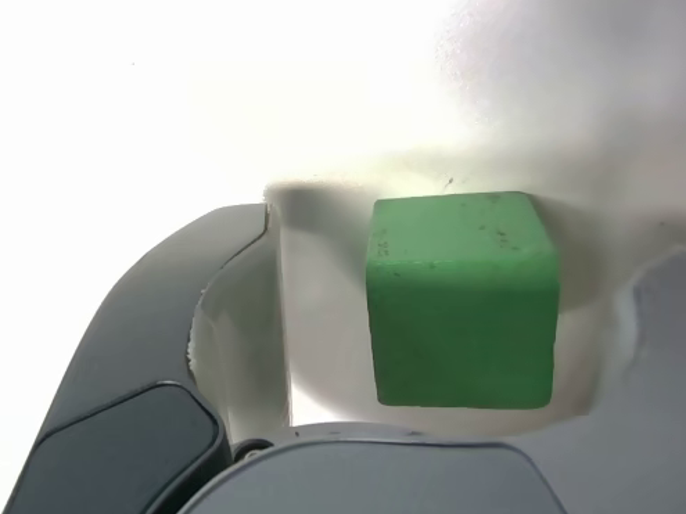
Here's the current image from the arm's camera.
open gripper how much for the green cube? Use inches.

1.5

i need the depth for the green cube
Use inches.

4.3

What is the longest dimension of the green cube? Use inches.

2.1

